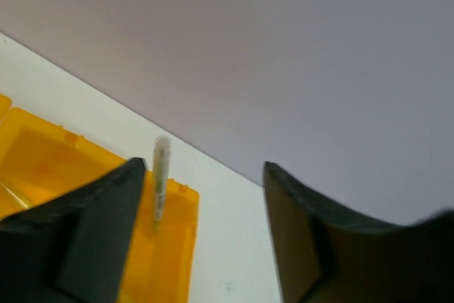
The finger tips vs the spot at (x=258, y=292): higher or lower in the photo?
In the photo, the finger tips appear higher than the spot at (x=258, y=292).
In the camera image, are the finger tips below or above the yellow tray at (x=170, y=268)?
In the camera image, the finger tips are above the yellow tray at (x=170, y=268).
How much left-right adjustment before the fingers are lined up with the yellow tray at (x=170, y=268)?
Something like 1.2 in to the left.
